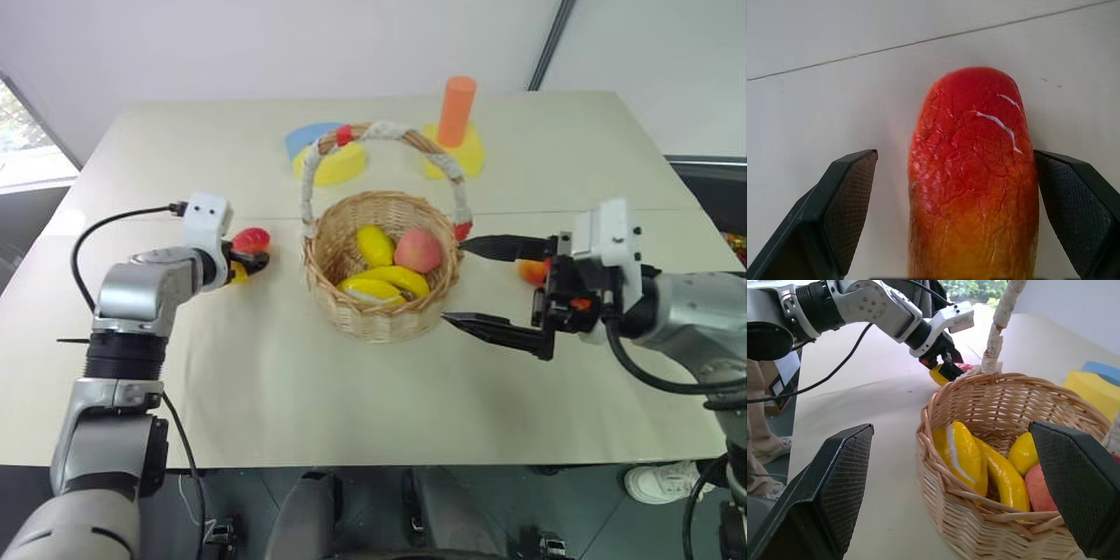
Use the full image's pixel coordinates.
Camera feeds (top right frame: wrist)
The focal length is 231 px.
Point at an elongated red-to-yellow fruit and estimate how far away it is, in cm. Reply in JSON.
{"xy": [974, 186], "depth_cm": 7.0}
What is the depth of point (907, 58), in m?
0.149
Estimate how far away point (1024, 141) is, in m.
0.079
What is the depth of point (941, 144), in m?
0.078
